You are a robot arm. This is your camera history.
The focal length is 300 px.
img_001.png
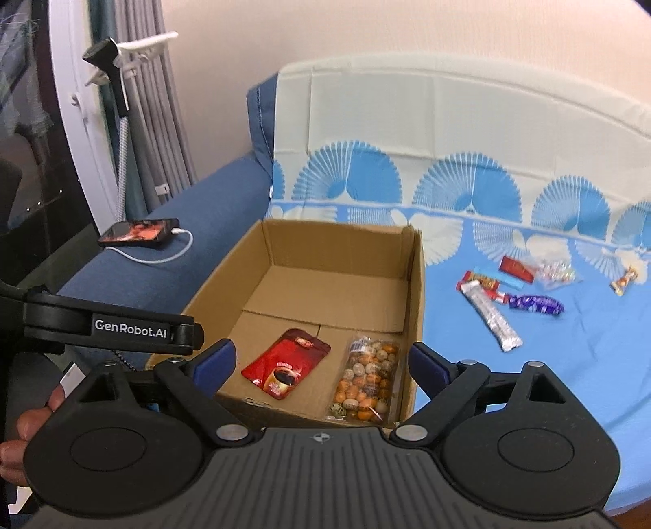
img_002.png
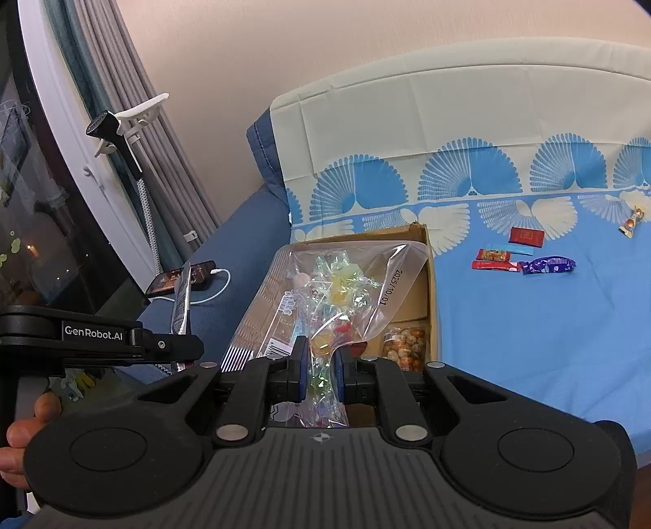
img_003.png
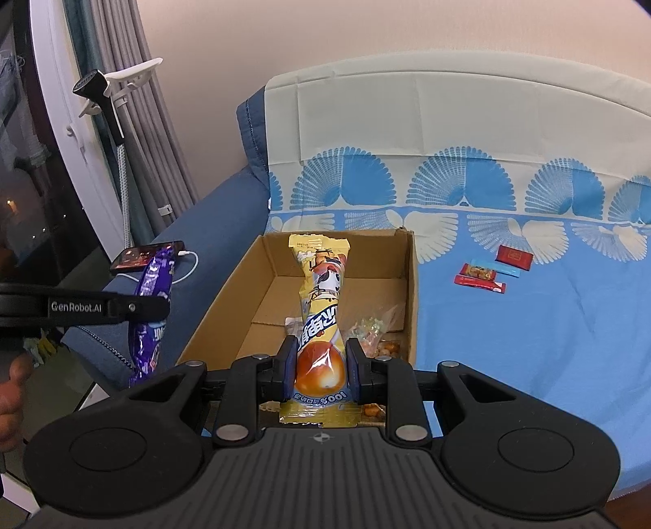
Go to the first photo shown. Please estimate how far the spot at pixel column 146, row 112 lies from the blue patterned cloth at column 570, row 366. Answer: That's roughly 131.1 centimetres.
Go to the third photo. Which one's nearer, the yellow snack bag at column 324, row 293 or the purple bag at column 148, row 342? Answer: The yellow snack bag is closest.
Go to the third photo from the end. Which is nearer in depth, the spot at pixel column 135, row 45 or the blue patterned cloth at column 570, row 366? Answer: the blue patterned cloth at column 570, row 366
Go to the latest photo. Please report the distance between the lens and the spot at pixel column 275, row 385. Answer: It's roughly 9.0 centimetres from the lens.
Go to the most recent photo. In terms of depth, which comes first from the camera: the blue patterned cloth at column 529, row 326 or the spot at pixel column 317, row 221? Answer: It looks like the blue patterned cloth at column 529, row 326 is nearer.
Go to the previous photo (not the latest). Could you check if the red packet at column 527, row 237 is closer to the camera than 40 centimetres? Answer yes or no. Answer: No
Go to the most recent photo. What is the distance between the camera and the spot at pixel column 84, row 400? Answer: About 86.5 centimetres from the camera.
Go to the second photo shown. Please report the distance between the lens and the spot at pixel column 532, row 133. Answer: 57.6 centimetres, roughly.
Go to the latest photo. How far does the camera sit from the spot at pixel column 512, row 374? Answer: About 37.3 centimetres.
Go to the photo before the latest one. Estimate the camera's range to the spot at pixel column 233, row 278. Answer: Roughly 60.9 centimetres.
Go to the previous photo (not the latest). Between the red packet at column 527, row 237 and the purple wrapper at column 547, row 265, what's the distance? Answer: Somewhere around 11.0 centimetres.
